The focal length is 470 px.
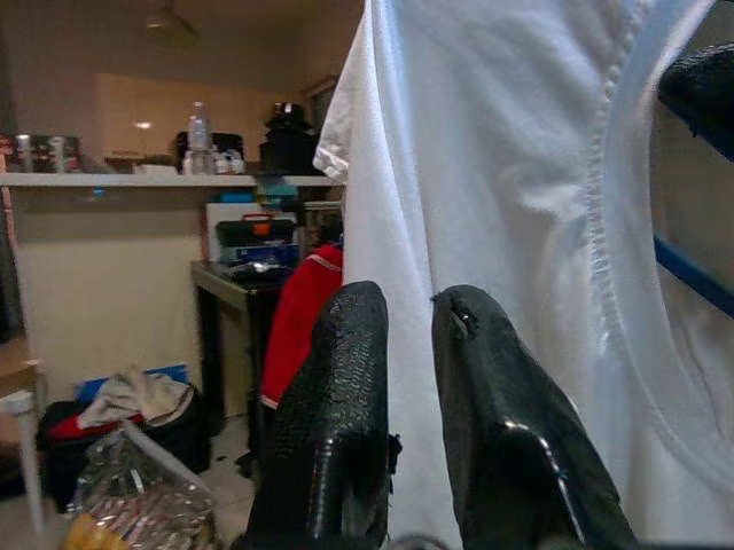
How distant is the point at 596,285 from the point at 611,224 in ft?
0.09

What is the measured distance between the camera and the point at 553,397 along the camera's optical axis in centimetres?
6.5

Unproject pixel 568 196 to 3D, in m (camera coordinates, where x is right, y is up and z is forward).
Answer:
(0.084, 0.035, 0.199)

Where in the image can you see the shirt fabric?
[505, 183]

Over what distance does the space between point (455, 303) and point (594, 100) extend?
0.14 m

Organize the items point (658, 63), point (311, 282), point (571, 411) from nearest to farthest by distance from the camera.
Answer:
point (571, 411), point (658, 63), point (311, 282)

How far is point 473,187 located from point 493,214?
0.059 ft

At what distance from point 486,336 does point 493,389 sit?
0.039ft

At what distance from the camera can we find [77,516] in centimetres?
100.4

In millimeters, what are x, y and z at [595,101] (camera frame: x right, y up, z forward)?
(89, 70, 183)

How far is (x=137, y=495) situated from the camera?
1.02m

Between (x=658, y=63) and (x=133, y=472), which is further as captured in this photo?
(x=133, y=472)

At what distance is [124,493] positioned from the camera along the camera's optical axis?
3.378ft

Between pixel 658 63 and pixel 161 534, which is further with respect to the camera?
pixel 161 534

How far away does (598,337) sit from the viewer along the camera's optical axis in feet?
0.65

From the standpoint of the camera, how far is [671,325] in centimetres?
19.0

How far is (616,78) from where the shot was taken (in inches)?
6.89

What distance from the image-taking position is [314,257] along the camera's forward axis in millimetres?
872
